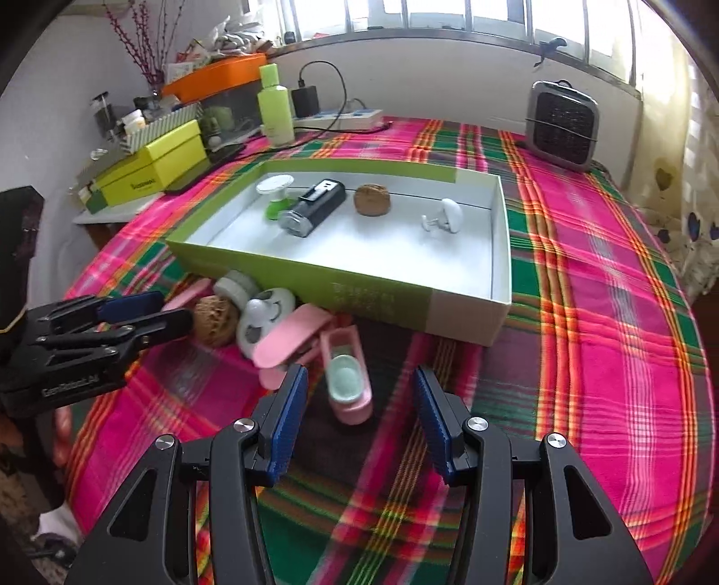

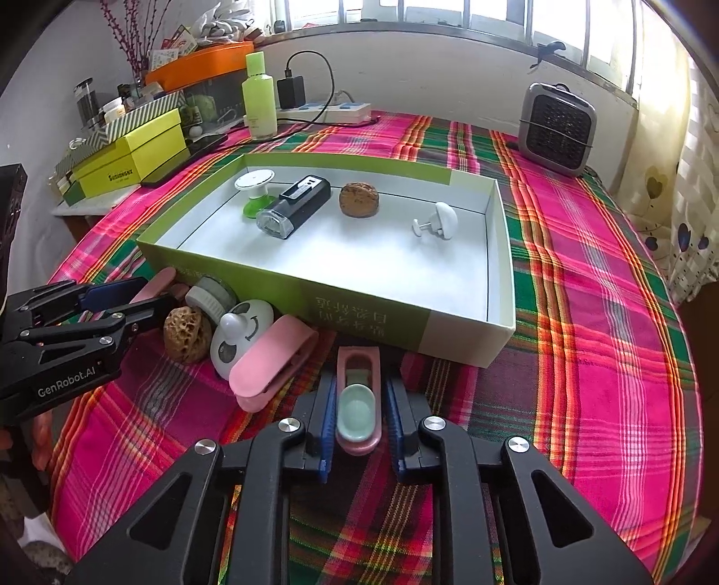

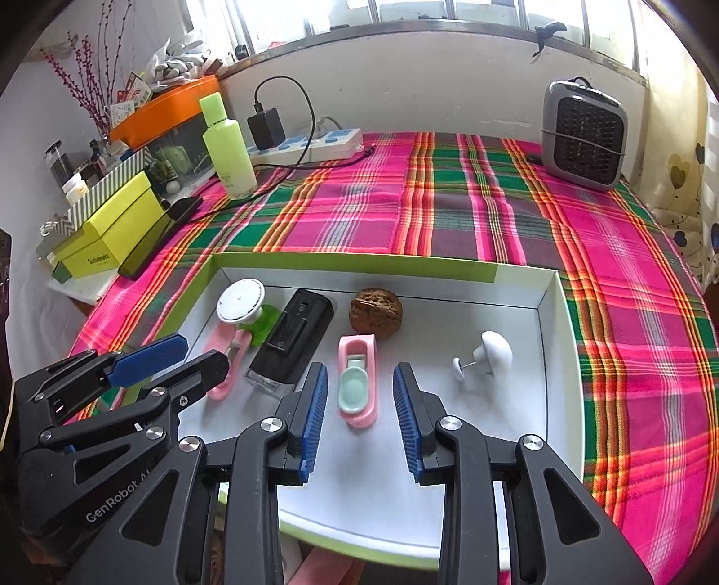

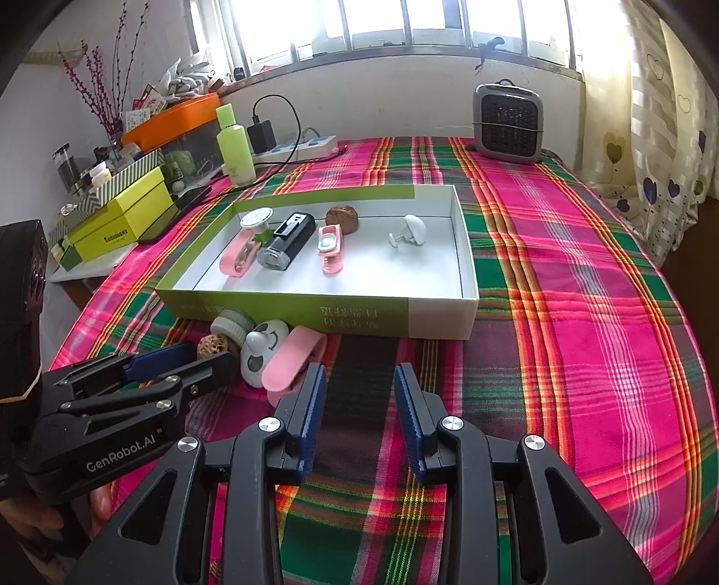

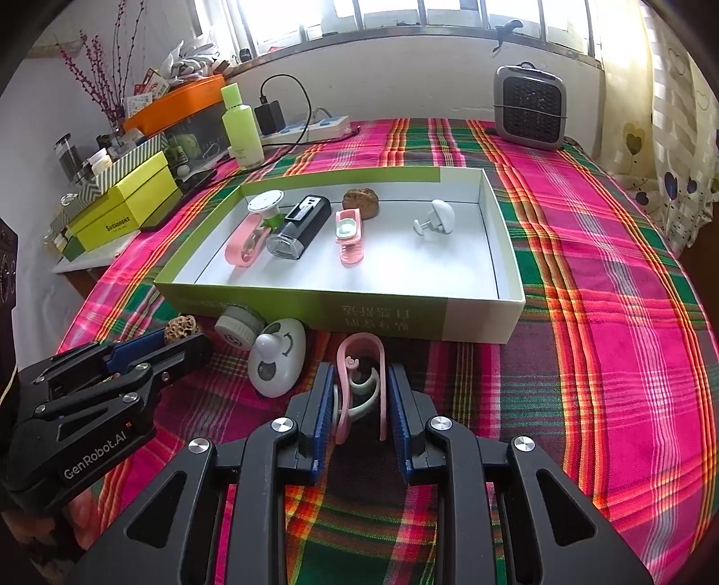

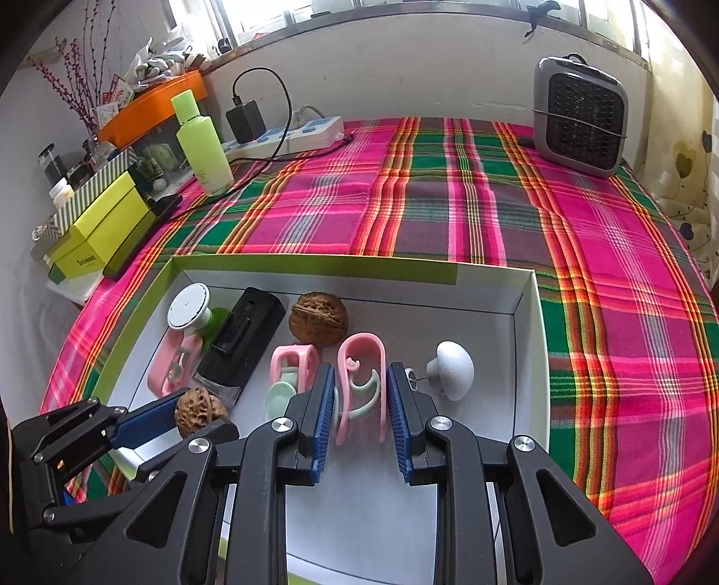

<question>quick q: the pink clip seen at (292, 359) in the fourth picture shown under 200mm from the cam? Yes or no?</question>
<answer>yes</answer>
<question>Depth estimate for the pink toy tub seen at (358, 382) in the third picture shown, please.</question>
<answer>125mm</answer>
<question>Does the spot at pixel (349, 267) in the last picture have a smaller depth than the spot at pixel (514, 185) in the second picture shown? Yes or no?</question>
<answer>yes</answer>
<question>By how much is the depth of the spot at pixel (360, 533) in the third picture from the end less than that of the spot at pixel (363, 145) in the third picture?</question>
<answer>293mm</answer>
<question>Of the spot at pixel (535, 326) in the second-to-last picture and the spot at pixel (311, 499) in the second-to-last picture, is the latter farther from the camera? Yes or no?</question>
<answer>no</answer>
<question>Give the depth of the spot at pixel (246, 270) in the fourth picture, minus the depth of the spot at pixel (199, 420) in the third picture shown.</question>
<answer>93mm</answer>
